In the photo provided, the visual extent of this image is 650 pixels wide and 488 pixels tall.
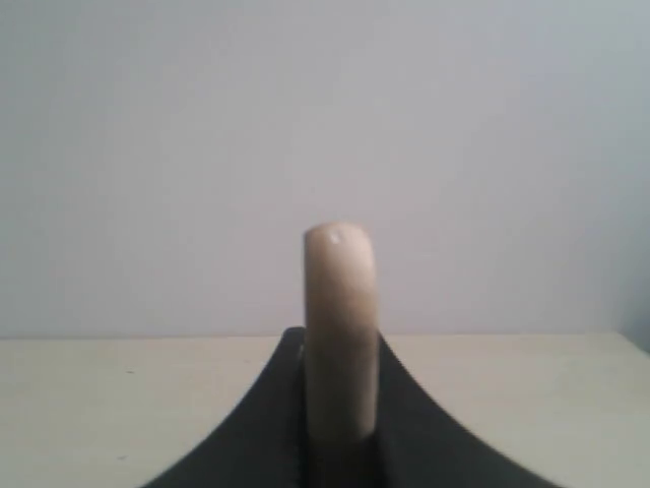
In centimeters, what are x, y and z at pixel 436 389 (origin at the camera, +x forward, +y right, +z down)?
(52.4, 11.8, 17.2)

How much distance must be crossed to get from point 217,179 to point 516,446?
1.234ft

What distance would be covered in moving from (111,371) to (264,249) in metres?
0.193

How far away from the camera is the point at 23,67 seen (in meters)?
0.439

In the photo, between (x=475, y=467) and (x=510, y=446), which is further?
(x=510, y=446)

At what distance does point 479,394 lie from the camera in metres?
0.525

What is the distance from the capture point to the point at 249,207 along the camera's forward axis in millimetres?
517

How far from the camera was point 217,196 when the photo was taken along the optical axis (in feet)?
1.663

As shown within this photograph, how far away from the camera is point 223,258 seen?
53.2 centimetres

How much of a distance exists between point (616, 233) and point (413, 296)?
262 millimetres

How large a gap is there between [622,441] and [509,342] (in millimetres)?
170

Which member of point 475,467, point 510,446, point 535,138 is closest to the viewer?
point 475,467

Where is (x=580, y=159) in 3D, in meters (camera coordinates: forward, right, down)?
(0.568, 0.289, -0.074)

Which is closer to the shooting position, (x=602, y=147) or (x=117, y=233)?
(x=117, y=233)

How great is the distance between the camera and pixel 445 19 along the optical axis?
0.482 m

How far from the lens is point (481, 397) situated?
20.53 inches

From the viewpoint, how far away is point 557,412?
511 mm

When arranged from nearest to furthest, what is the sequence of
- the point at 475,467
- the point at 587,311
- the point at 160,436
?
the point at 475,467 < the point at 160,436 < the point at 587,311

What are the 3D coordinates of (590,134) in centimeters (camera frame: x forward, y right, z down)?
(55.9, 29.6, -9.9)

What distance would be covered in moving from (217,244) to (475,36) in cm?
33.2

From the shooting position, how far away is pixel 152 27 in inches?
17.39

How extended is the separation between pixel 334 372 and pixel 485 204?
524 millimetres

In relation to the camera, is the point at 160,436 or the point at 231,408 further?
the point at 231,408
